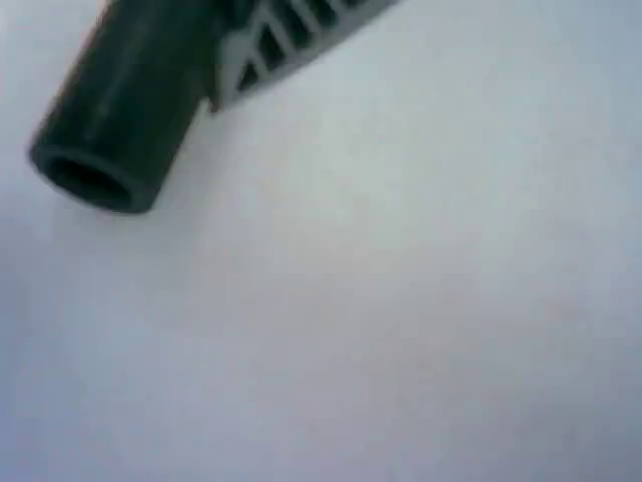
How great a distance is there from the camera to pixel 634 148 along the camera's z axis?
0.16 metres

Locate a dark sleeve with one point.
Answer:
(115, 114)
